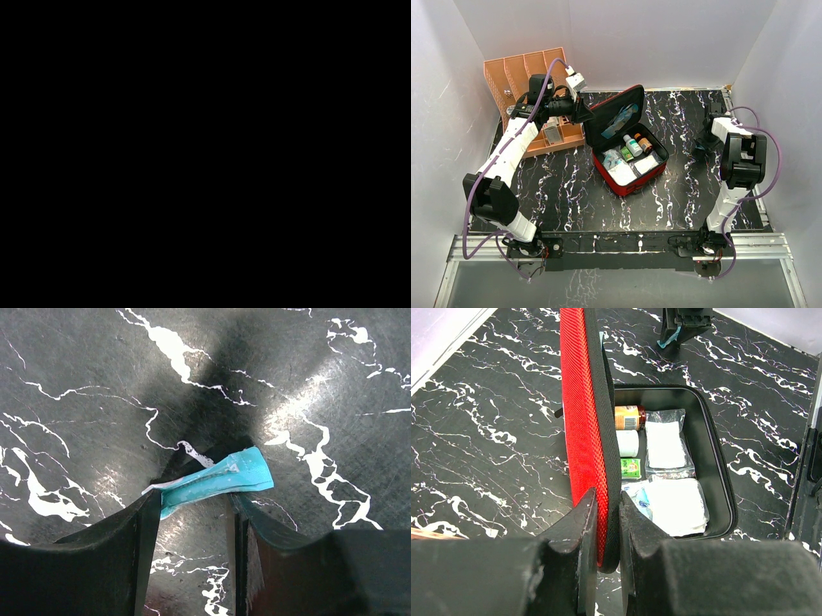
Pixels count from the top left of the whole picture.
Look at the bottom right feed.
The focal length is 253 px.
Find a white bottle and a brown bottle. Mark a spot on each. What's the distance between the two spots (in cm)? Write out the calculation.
White bottle: pixel (628, 443), depth ≈ 40.9 cm
Brown bottle: pixel (629, 417), depth ≈ 42.5 cm
Offset across the image ≈ 4.5 cm
Depth offset = 42.5 − 40.9 = 1.6 cm
Straight-line distance = √(offset across the image² + depth offset²) = √(4.5² + 1.6²) = 4.8 cm
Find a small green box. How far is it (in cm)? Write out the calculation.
Position in the image: (630, 467)
Opposite edges: (630, 458), (630, 478)
Span in the image = 478 − 458 = 20 px
Actual span ≈ 3.4 cm
Distance = focal length × actual span ÷ span in the image = 253 × 3.4 ÷ 20 = 43.0 cm
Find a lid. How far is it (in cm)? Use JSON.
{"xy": [579, 404], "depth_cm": 13.5}
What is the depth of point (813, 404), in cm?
56.2
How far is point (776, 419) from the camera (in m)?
0.53
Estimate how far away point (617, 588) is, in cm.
38.1
